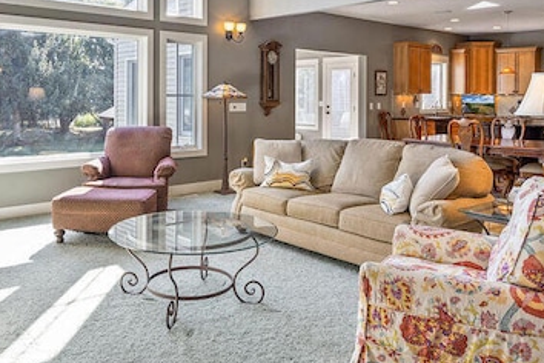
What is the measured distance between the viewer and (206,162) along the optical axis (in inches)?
281

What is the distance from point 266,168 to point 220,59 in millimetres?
2848

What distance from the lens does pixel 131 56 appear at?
6.38 metres

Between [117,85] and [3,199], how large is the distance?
190 cm

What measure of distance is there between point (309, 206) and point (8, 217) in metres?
3.31

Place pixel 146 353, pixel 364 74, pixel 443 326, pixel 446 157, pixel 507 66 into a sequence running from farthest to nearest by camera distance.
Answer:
pixel 507 66
pixel 364 74
pixel 446 157
pixel 146 353
pixel 443 326

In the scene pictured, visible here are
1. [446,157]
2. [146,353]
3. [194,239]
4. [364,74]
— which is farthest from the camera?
[364,74]

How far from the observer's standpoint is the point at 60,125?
5894 mm

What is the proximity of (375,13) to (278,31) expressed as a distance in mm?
1522

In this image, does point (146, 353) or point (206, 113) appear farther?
point (206, 113)

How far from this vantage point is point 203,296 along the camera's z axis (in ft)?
10.8

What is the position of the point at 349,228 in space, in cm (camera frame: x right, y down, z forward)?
(56, 33, 386)

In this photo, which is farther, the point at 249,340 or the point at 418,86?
the point at 418,86

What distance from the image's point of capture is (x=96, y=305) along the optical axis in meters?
3.21

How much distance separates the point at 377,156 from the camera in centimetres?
436

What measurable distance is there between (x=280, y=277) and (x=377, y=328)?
158 cm

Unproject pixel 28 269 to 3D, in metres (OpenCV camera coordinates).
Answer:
(-1.79, 0.64, 3.83)

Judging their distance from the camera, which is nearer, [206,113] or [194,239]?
[194,239]

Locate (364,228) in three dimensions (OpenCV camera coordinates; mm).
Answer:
(649, 321, 3755)

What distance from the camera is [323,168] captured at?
4.74 meters

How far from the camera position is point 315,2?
6.43 meters

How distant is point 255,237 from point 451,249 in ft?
3.64

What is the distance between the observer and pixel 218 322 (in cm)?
300
